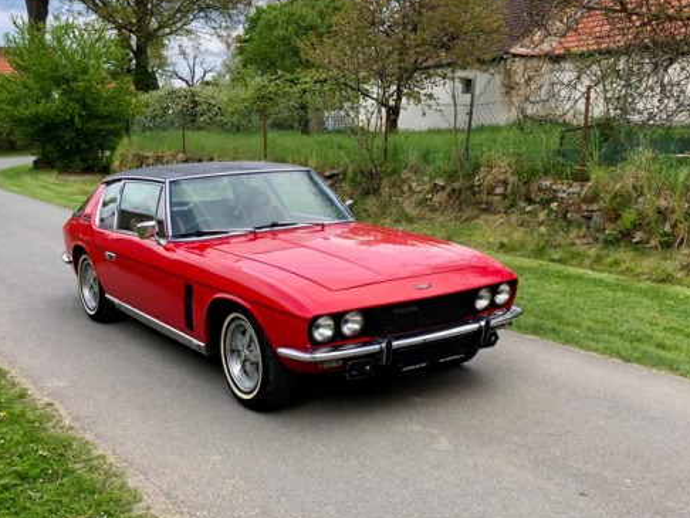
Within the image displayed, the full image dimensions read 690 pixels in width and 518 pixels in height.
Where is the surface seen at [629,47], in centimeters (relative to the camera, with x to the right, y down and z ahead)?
(312, -233, 848)

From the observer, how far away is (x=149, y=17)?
4084 cm

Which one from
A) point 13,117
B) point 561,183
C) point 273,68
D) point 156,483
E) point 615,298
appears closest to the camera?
point 156,483

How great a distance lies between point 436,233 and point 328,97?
560 centimetres

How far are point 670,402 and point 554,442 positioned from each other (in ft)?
3.82

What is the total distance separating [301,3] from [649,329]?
3362cm

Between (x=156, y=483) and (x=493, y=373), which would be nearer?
(x=156, y=483)

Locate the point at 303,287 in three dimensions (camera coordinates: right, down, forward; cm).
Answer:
(-25, 17, 448)

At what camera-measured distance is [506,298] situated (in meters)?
5.20

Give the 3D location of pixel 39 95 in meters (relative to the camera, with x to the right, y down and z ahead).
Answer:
(-10.30, -5.50, 24.73)

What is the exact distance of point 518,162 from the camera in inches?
468

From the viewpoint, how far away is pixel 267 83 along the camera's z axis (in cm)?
2257

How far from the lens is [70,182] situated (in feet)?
77.8

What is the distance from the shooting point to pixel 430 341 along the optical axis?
4.65m

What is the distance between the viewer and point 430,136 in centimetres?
1475

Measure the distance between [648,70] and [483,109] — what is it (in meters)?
5.66

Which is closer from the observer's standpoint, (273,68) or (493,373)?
(493,373)

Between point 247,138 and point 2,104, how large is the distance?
11.5 m

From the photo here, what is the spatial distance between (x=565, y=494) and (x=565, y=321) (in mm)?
3553

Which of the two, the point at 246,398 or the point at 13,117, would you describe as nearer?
the point at 246,398

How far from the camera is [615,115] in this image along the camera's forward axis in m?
10.4

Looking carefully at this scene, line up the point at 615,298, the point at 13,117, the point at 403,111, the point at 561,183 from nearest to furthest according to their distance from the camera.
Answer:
the point at 615,298
the point at 561,183
the point at 403,111
the point at 13,117

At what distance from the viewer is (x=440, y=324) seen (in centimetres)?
480
